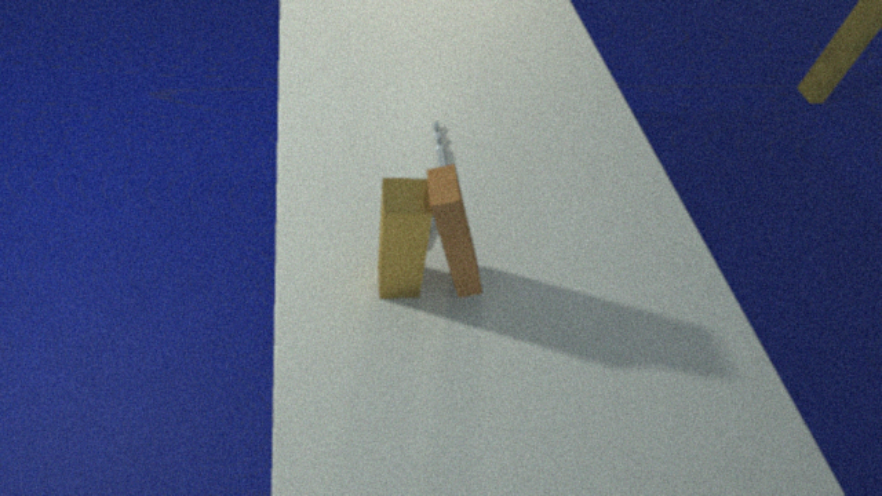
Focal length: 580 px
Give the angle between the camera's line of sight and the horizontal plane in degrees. 51 deg.
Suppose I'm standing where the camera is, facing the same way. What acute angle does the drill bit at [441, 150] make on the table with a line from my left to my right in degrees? 83 deg.
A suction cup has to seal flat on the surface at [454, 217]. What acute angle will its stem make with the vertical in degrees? 90 deg.
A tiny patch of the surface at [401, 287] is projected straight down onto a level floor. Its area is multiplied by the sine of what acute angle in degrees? 0 deg.
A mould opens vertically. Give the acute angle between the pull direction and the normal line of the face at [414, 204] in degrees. 0 deg.
